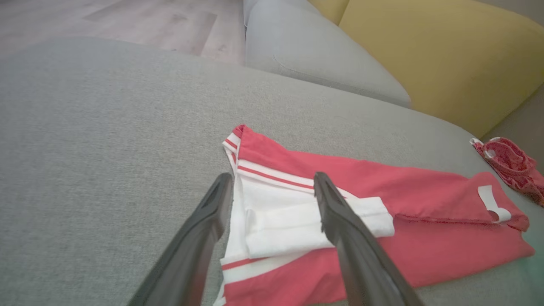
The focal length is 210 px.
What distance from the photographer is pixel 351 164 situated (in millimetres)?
250

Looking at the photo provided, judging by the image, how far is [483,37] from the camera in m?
0.589

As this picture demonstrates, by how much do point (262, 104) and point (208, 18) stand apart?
1992 millimetres

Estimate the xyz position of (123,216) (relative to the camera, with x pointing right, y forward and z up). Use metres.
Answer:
(-0.117, 0.161, -0.044)

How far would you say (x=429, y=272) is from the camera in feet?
0.661

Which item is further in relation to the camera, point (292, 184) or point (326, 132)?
point (326, 132)

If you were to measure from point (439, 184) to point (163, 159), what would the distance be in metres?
0.342

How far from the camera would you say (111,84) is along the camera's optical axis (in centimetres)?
25.8

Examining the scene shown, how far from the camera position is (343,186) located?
217mm

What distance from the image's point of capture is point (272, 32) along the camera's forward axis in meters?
0.786

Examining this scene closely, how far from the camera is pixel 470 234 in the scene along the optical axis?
253mm

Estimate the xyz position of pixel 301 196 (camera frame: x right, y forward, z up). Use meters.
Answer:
(0.029, 0.201, -0.033)

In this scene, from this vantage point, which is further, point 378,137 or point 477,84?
point 477,84

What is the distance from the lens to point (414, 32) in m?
0.826

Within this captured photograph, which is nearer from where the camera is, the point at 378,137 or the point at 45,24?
the point at 378,137

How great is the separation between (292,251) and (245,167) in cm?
8.6

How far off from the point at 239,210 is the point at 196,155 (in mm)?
77

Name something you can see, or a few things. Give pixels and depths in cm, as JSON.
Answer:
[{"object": "white sleeve", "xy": [289, 221], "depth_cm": 18.0}]
